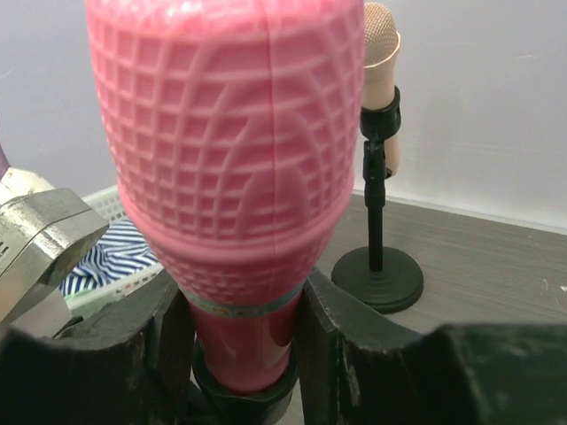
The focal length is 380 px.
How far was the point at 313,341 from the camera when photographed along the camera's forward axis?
86 mm

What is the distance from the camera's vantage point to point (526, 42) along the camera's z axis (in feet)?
1.567

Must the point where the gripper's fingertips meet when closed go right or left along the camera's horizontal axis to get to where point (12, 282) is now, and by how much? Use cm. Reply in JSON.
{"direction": "left", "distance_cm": 6.9}

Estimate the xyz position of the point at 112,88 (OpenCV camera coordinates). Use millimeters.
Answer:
(-27, -19, 58)

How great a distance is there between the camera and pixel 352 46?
0.061m

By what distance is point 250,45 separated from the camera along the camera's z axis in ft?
0.169

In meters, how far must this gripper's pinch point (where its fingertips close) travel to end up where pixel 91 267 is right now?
0.380

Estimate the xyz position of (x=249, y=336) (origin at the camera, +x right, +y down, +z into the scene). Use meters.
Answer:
(-0.009, 0.032, 0.098)

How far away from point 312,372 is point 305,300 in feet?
0.065

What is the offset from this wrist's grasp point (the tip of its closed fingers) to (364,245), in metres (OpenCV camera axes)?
(0.124, 0.025, 0.381)

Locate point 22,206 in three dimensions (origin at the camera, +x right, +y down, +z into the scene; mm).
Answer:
(-84, -2, 116)

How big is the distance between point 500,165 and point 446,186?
8.3 cm

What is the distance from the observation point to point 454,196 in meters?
0.634

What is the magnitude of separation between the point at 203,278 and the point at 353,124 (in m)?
0.042

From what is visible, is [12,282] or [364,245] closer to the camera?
[12,282]

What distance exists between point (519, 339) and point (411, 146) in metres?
0.636

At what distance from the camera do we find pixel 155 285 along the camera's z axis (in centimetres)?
10.7

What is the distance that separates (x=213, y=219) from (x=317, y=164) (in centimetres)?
2.0

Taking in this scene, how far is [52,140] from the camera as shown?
2.270ft

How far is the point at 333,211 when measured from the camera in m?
0.078

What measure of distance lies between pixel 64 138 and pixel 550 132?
0.791 meters

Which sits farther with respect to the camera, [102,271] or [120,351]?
[102,271]

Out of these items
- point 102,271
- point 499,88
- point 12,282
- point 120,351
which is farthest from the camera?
point 499,88

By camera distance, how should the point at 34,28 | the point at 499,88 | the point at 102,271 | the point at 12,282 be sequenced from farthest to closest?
the point at 34,28
the point at 499,88
the point at 102,271
the point at 12,282

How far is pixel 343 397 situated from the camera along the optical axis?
61 millimetres

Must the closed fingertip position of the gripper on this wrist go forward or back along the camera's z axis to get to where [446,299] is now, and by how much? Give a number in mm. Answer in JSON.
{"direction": "forward", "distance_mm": 288}
